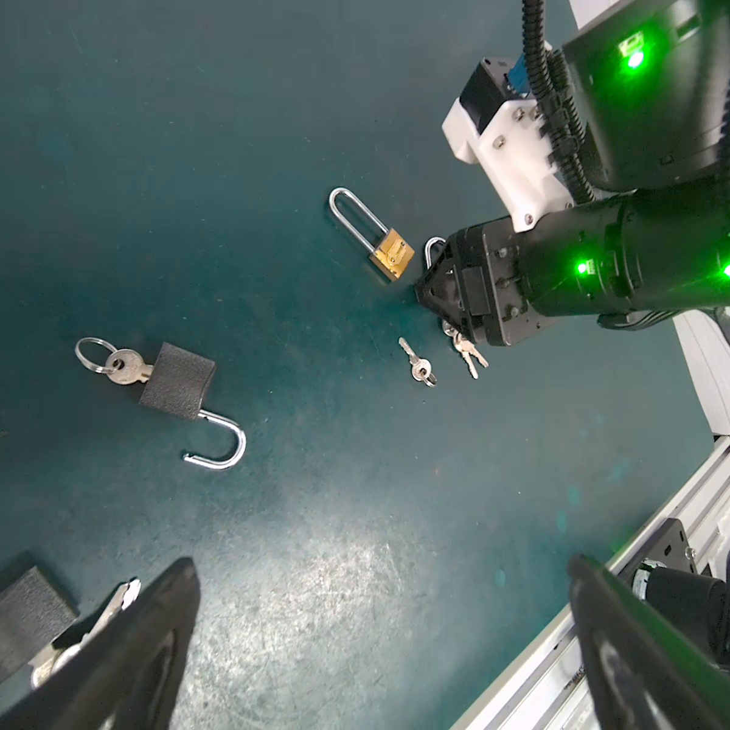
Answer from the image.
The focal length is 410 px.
Input: Which direction should the grey padlock located at (x=2, y=634) be nudged, left or right, to bring it sideways toward the key located at (x=419, y=366) in the picture?
Output: Right
Input: Would the grey padlock located at (x=2, y=634) survive a crop that discards everything to the left of the gripper?
Output: No
Input: If a second camera were placed far out along the first camera's view direction, facing back at it, which object would it see as closer, the key located at (x=419, y=366) or the grey padlock located at (x=2, y=634)?
Output: The key
Input: If a banner gradually covered the image from the top down, which of the brass padlock located at (x=391, y=254) or the key located at (x=419, y=366) would be hidden first?
Output: The brass padlock
Input: With y pointing up, when moving the mouse from the key located at (x=419, y=366) to the brass padlock located at (x=391, y=254), is the vertical offset negative or positive?
Output: Positive
